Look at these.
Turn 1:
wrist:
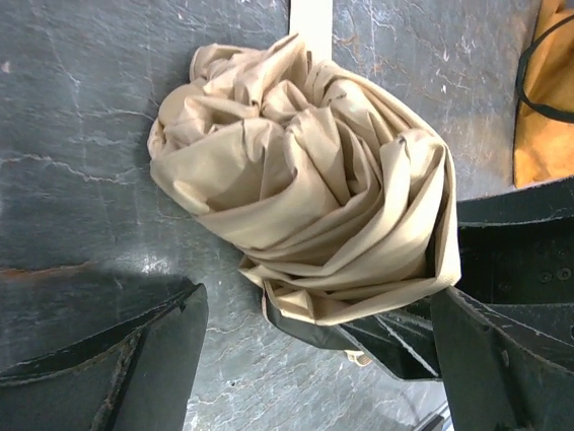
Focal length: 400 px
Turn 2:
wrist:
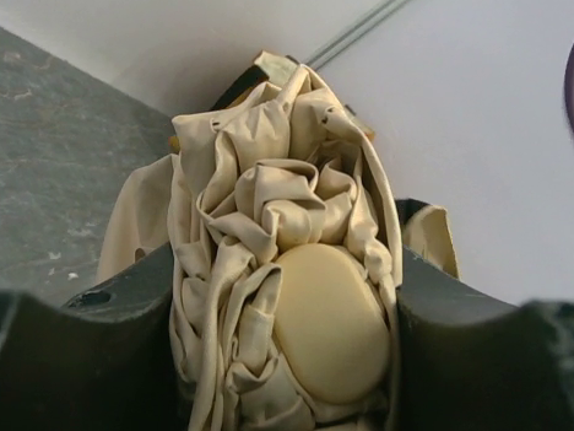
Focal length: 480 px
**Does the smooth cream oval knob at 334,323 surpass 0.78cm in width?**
Yep.

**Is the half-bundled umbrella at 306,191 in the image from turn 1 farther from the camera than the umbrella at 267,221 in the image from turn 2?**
Yep.

